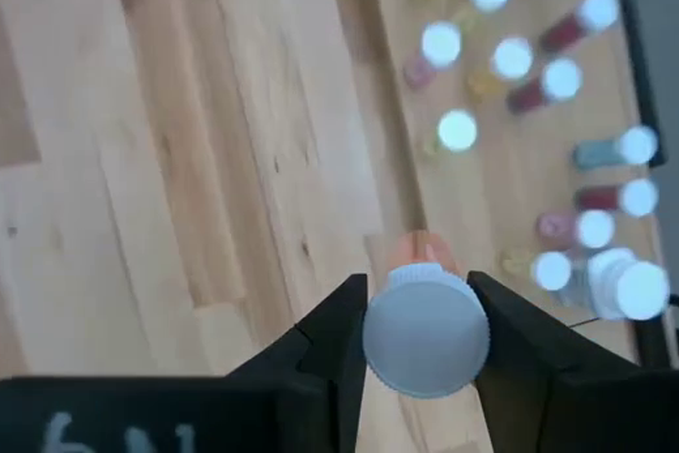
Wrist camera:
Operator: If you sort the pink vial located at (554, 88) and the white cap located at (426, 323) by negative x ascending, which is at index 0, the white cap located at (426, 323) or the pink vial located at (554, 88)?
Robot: The pink vial.
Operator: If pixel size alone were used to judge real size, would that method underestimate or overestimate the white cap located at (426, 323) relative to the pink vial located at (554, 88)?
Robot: Overestimate.
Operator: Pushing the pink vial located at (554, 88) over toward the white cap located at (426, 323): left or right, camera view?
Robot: Left.
